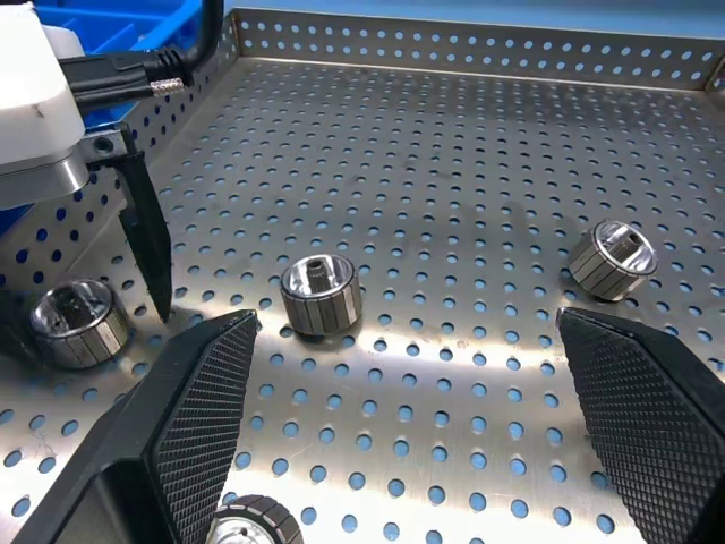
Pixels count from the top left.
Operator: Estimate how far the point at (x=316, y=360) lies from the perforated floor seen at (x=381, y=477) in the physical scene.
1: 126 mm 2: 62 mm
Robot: 2
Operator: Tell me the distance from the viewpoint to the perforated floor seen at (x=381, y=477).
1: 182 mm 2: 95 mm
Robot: 1
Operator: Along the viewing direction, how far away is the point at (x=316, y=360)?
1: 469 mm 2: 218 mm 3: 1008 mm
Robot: 2
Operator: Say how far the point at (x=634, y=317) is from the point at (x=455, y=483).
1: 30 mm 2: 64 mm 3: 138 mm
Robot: 3
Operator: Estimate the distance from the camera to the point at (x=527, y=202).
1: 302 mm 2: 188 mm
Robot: 1
